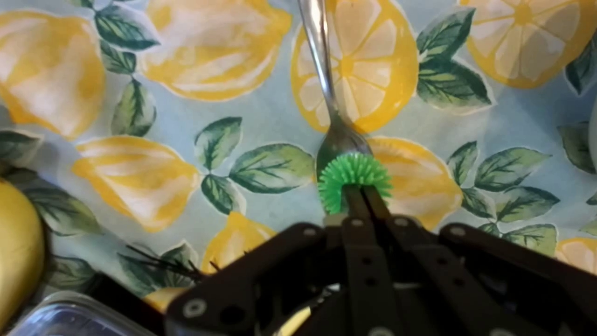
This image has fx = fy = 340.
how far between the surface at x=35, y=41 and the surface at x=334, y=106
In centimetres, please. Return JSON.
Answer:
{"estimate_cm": 16}
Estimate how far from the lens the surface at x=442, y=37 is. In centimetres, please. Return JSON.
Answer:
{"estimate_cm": 19}
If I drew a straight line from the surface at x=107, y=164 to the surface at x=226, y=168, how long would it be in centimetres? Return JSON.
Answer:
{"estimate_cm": 7}
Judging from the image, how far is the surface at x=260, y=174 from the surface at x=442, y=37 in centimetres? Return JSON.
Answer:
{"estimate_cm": 13}
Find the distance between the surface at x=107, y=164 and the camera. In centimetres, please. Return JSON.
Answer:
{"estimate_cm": 20}
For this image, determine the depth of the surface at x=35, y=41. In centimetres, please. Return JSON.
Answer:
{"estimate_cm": 18}
